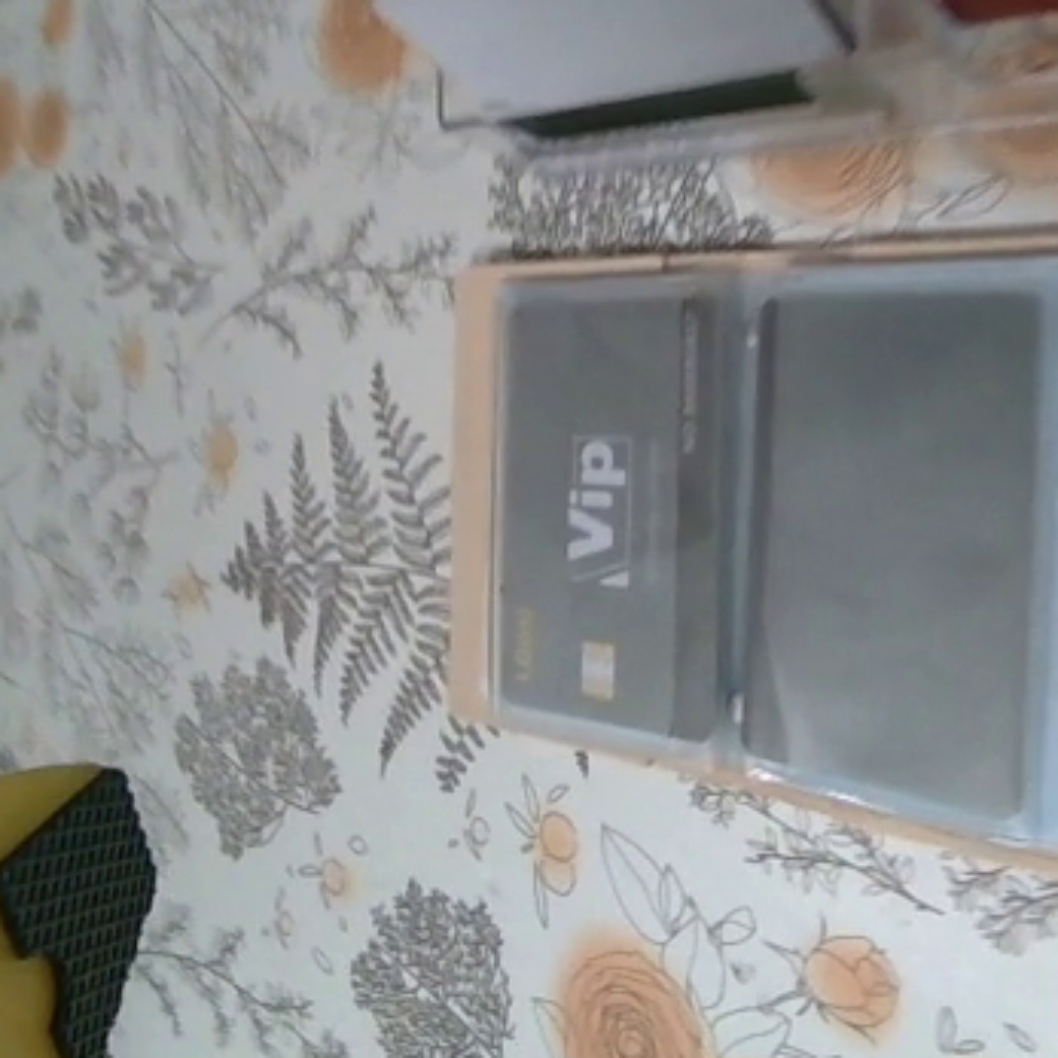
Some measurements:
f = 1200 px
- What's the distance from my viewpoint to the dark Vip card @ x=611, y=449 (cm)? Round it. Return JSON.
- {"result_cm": 24}
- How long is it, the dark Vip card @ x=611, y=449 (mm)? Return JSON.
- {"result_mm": 89}
